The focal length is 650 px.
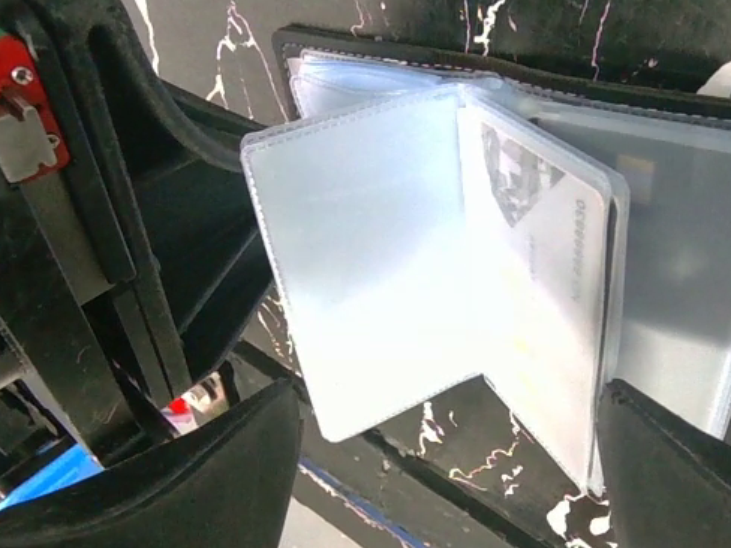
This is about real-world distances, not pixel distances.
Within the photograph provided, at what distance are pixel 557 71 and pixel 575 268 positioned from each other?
0.045 m

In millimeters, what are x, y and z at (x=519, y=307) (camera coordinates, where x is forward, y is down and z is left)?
(166, 9, -40)

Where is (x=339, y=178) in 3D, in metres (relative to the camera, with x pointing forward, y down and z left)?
(0.151, -0.021, 0.005)

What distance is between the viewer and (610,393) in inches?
5.12

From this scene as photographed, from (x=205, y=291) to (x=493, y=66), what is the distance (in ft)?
0.278

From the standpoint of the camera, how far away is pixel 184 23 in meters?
0.226

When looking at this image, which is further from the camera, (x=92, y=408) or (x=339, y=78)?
(x=339, y=78)

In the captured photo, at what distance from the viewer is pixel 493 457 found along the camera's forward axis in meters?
0.253

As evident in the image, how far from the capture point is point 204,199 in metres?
0.152

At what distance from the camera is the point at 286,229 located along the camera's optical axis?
151 millimetres

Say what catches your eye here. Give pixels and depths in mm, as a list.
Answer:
- credit card [553, 277]: 147 mm

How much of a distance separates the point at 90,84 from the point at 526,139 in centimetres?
8.4

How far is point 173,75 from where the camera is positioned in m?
0.248

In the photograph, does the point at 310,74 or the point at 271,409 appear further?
the point at 310,74

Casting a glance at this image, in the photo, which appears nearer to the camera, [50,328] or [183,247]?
[50,328]

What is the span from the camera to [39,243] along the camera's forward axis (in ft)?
0.325

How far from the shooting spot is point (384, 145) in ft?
0.499

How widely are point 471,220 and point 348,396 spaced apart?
60 mm
